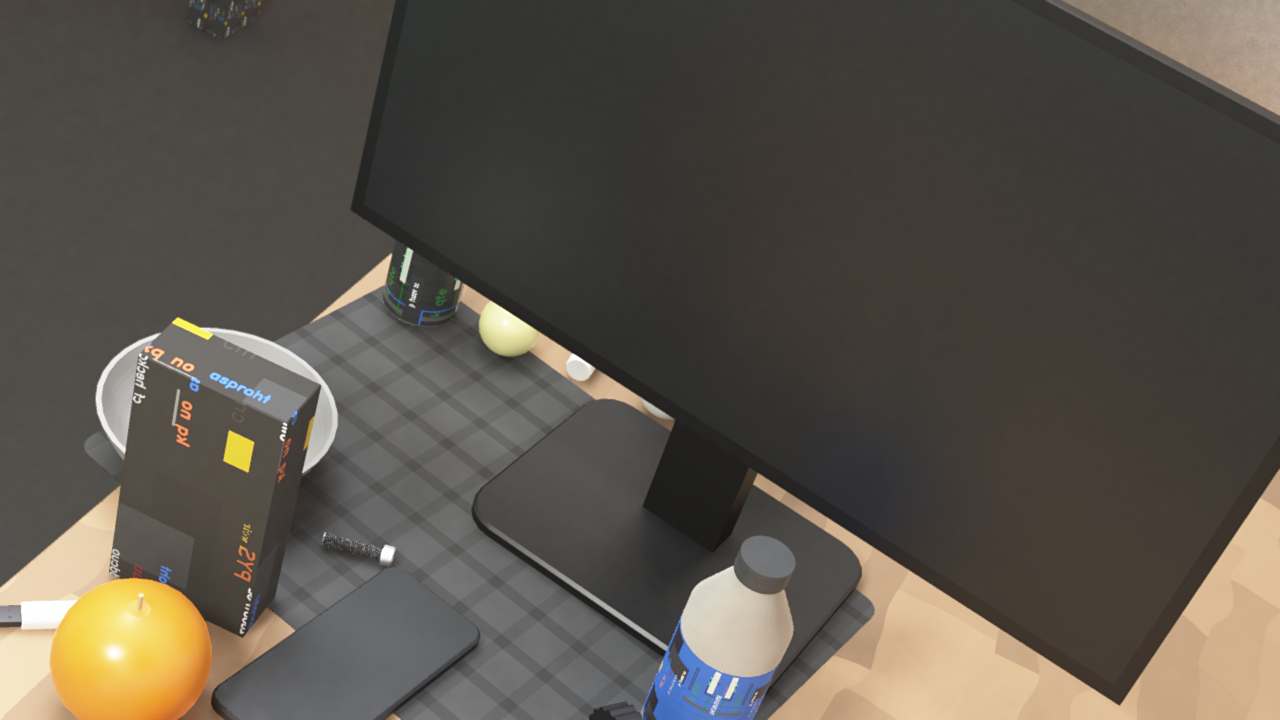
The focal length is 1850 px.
Prompt: What's the range from the camera to the ball at (505, 332)?
A. 1253 mm B. 638 mm
Response: A.

Prompt: Is the separation between the box at (211, 473) and the camera under 2000 mm?
A. No B. Yes
Response: B.

Prompt: What's the depth to the bottle at (727, 640)?
A. 1596 mm B. 975 mm C. 595 mm D. 364 mm
Response: B.

Prompt: For this image, determine the depth of the surface at (98, 435).
A. 1120 mm B. 577 mm C. 2171 mm
Response: A.

